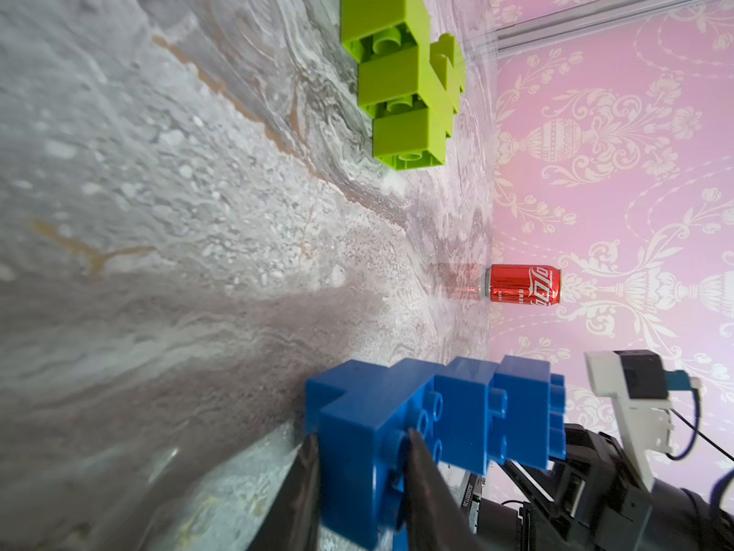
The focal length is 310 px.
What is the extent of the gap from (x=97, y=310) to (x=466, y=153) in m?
0.394

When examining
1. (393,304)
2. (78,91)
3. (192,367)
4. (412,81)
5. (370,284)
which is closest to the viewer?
(78,91)

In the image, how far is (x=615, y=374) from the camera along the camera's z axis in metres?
0.244

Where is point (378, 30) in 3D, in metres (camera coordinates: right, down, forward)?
(0.005, -0.096, 0.128)

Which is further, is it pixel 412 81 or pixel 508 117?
pixel 508 117

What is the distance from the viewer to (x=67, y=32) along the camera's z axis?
2.27 inches

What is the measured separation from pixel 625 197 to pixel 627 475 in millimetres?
543

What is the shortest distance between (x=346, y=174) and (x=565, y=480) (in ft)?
0.901

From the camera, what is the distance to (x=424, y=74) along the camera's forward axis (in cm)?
14.1

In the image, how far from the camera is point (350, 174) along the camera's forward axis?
5.84 inches

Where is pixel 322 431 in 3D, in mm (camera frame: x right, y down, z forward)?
(-13, 42, 89)

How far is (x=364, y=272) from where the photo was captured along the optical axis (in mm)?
165

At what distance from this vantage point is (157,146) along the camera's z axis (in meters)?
0.073

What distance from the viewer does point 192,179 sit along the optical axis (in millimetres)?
80

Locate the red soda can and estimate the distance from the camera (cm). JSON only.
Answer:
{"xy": [524, 284], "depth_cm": 52.8}

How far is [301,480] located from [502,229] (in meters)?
0.709

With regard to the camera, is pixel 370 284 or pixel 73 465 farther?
pixel 370 284

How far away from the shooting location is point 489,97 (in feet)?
1.764
